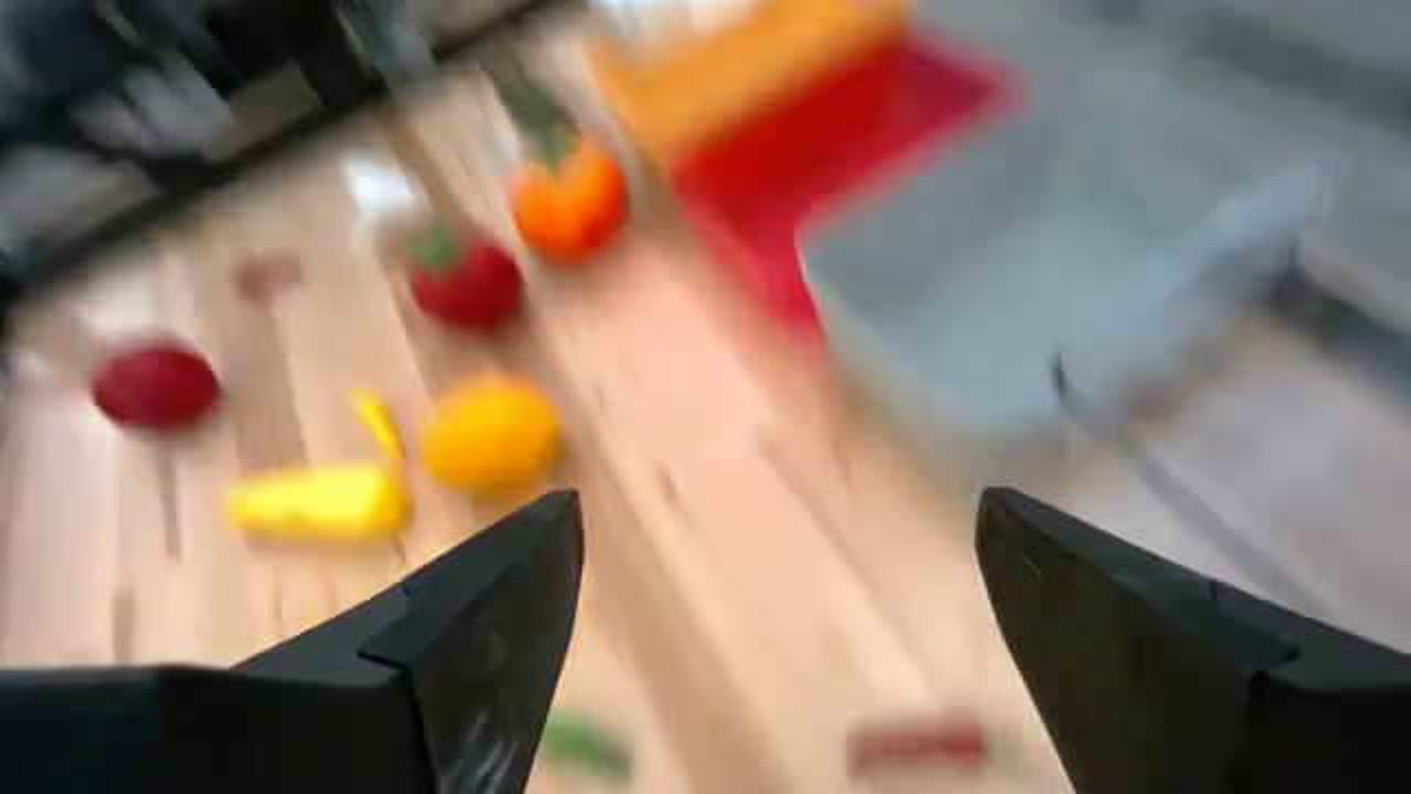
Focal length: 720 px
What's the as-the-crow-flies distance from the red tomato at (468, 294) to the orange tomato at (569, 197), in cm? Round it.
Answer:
9 cm
